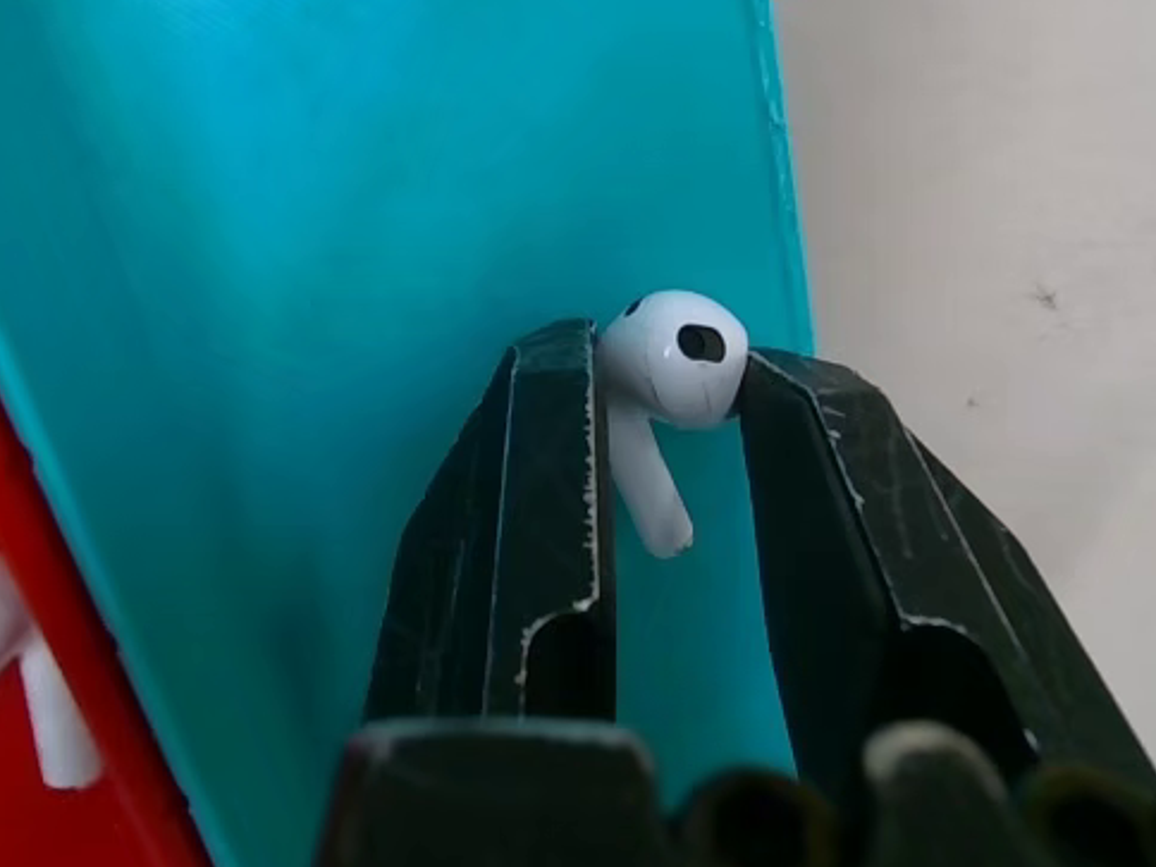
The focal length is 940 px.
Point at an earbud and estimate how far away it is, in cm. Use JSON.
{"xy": [667, 369], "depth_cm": 9.2}
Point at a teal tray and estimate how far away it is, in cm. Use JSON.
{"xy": [304, 144], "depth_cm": 9.7}
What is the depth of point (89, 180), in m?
0.090
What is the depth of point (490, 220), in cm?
10.3
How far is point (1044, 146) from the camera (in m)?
0.130
